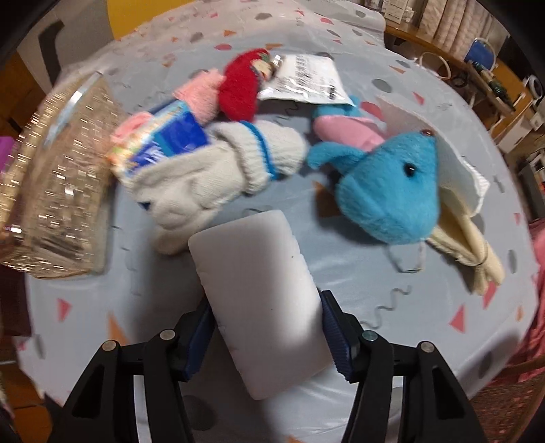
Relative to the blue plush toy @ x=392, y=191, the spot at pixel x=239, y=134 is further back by 0.024 meters.
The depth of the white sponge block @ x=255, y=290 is 0.102 meters.
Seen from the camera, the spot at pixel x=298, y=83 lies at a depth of 0.154 meters.
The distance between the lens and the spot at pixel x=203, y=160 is 0.122 meters.
